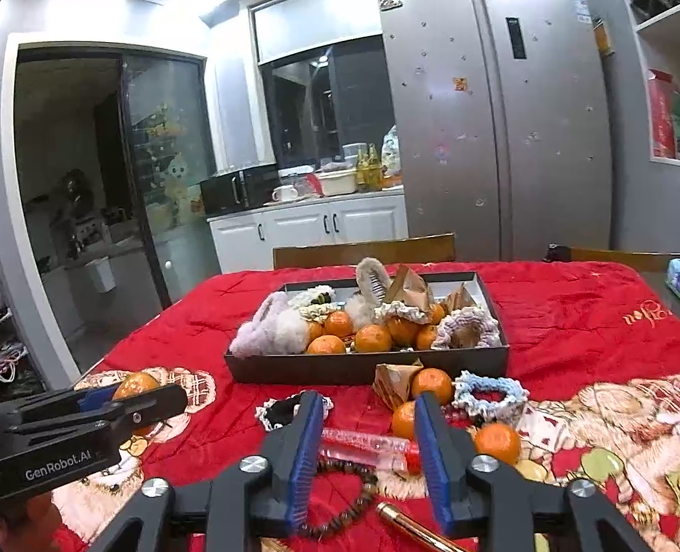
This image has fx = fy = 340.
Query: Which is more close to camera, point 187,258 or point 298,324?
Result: point 298,324
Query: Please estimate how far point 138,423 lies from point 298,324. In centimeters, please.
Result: 25.7
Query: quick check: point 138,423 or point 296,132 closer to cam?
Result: point 138,423
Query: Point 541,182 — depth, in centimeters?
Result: 112.9
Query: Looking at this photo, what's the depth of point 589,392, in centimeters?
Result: 24.8
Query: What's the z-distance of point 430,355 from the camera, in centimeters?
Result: 31.2
